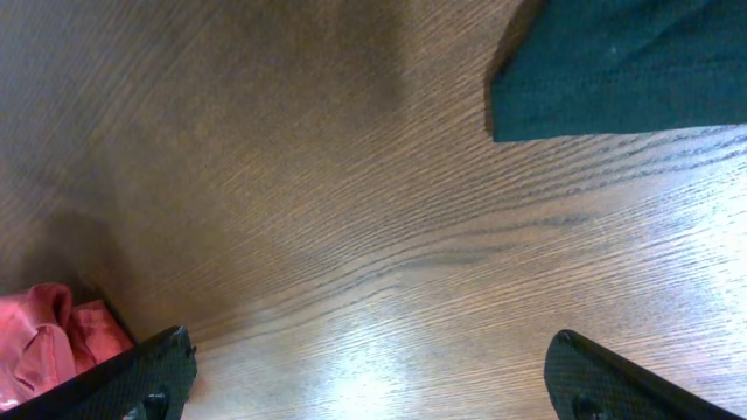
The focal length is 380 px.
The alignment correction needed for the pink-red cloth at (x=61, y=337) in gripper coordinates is 0.245 metres left and 0.145 metres down.
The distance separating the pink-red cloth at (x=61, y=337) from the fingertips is 0.324 metres.
